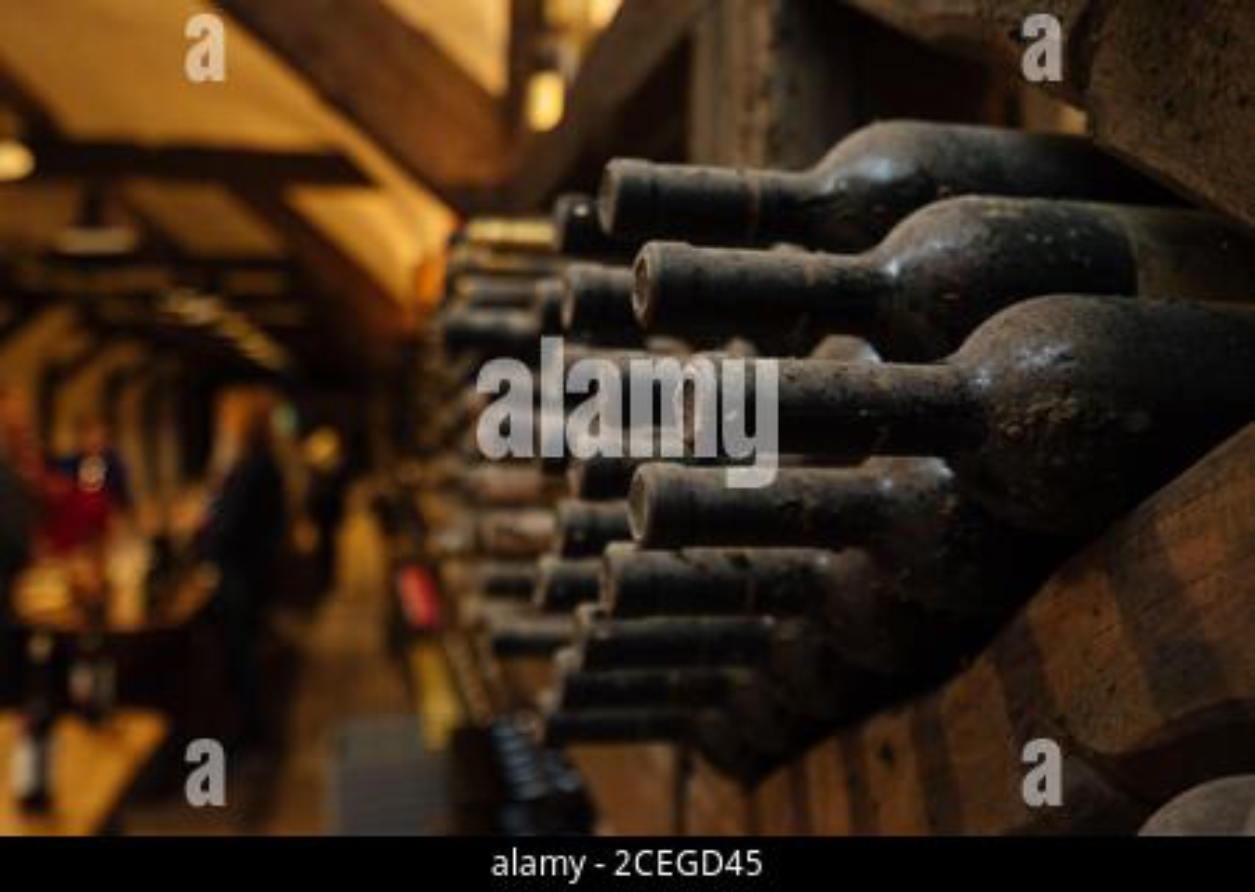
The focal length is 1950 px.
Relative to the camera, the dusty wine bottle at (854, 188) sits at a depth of 67 cm.
